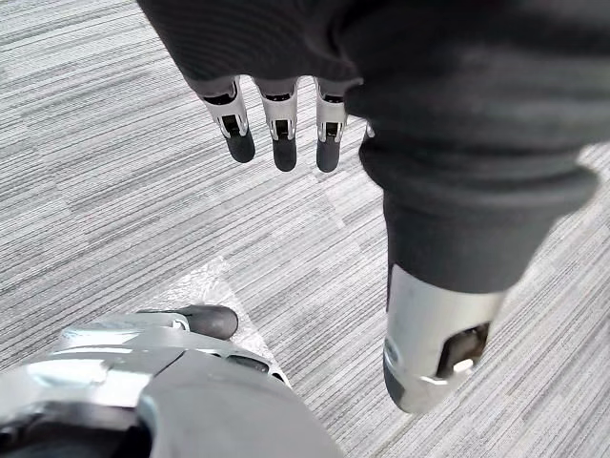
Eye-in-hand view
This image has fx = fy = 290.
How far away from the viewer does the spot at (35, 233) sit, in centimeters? 52.3 centimeters
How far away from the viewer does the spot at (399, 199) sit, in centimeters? 6.1 centimeters
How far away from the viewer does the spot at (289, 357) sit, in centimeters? 58.7 centimeters
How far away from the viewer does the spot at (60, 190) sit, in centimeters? 54.4 centimeters
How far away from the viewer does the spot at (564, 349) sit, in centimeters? 77.1 centimeters
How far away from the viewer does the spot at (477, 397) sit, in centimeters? 67.1 centimeters
